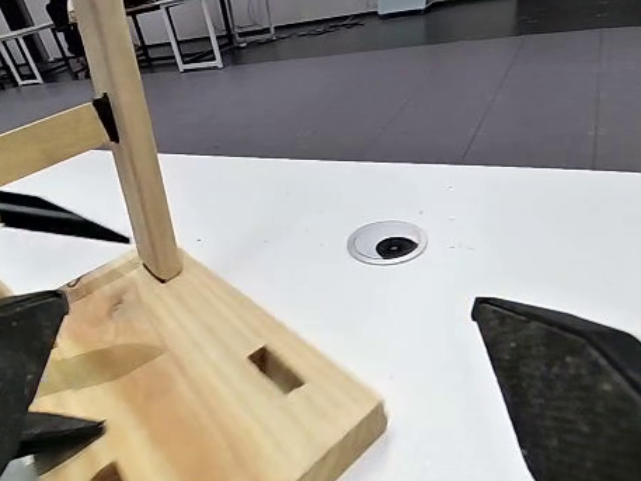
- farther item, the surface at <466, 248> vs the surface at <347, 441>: the surface at <466, 248>
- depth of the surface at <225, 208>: 419mm
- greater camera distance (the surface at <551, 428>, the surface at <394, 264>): the surface at <394, 264>
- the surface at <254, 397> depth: 195mm
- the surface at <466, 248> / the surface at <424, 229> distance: 38mm
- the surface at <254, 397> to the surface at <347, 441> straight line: 47mm
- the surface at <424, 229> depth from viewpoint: 342mm
